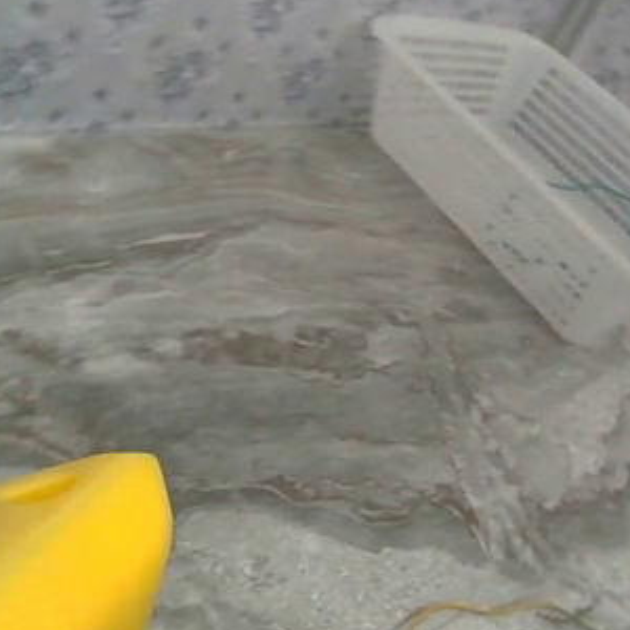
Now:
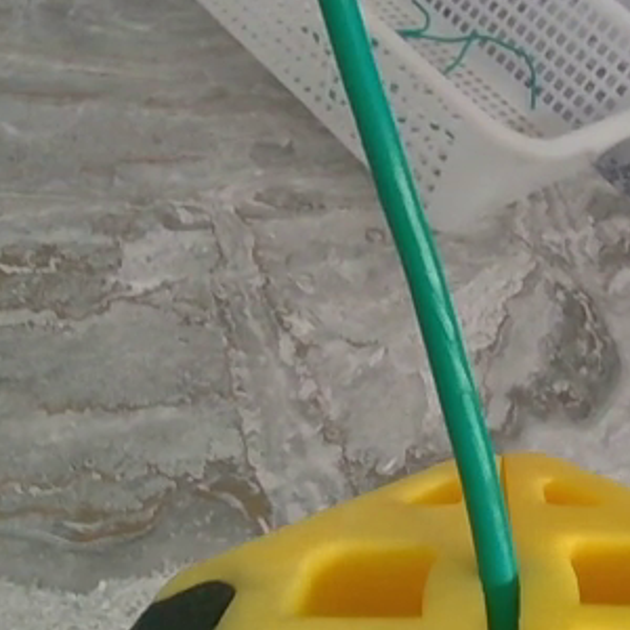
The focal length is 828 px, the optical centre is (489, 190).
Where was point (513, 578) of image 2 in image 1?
on the gripper
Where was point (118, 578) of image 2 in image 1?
[394, 547]
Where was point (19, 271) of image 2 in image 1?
[308, 345]
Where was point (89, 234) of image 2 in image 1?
[344, 323]
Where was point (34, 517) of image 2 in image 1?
[341, 502]
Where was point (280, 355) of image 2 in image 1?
[473, 420]
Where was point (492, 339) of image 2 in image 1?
[613, 425]
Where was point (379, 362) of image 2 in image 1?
[537, 432]
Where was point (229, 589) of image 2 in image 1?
on the gripper
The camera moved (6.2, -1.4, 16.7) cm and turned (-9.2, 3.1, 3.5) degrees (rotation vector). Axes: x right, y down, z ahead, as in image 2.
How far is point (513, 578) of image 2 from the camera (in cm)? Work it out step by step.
Match in image 1: it moves with the camera, so can't triangulate
Depth by eye ≈ 6.4 cm
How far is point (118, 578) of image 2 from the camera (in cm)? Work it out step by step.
Match in image 1: (394, 547)
Lens distortion: small
Corrected for the turn = (394, 547) rotated by (9.2, -3.1, -3.5) degrees = (372, 406)
Parallax in x = 372 − 118 = 254 px
Pixels from centre = 372 − 489 = -117 px
Depth = (focal length × move right − pixels from centre × move ahead) / parallax = (828 × 6.2 − (-117) × 16.7) / 254 = (5133.6 − (-1953.9)) / 254 = 7087.5 / 254 = 27.9 cm
